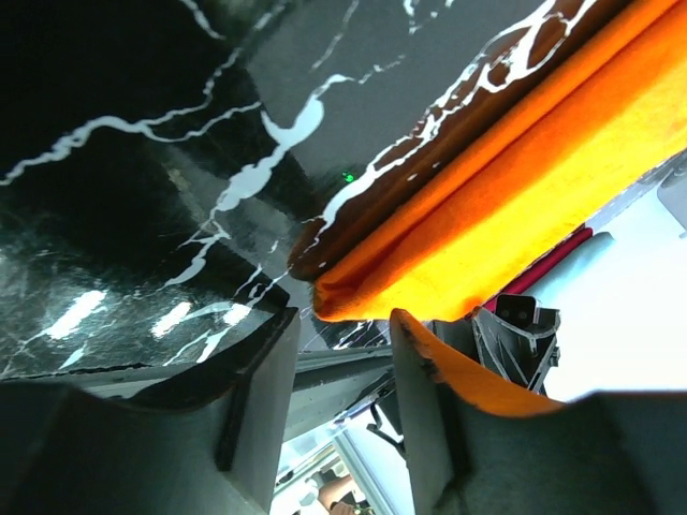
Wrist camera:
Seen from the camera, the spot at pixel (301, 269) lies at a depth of 12.8 cm.
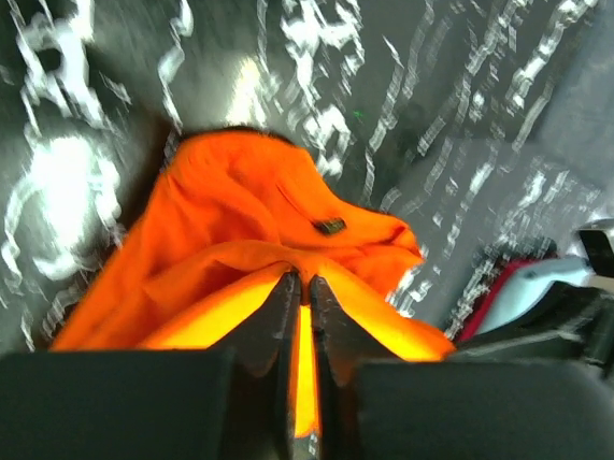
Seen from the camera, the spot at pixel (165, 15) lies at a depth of 15.9 cm.
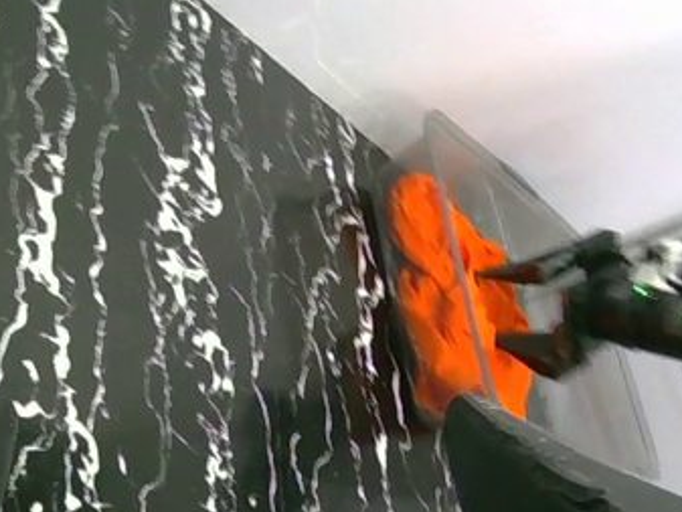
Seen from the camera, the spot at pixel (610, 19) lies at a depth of 73.5 cm.
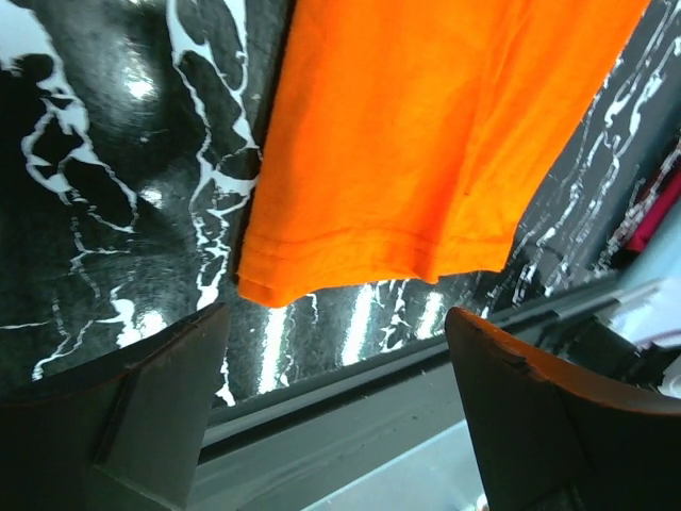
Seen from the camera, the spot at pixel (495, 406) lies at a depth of 10.1 cm.
